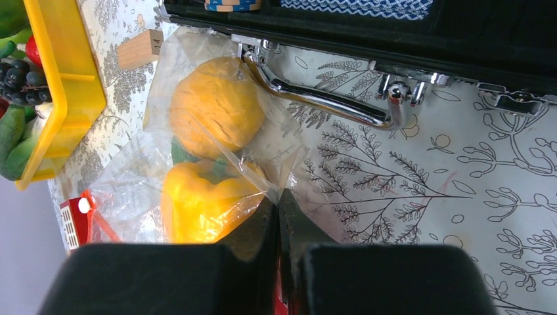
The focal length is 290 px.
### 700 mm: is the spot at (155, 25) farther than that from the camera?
no

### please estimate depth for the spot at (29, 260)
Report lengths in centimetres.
The depth is 65.3 cm.

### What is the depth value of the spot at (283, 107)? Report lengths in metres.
0.205 m, roughly.

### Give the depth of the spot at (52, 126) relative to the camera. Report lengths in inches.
Depth: 14.1 in.

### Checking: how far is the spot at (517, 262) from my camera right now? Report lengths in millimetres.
Approximately 134 mm.

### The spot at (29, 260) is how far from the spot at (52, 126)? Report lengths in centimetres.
About 50.0 cm, straight-line.

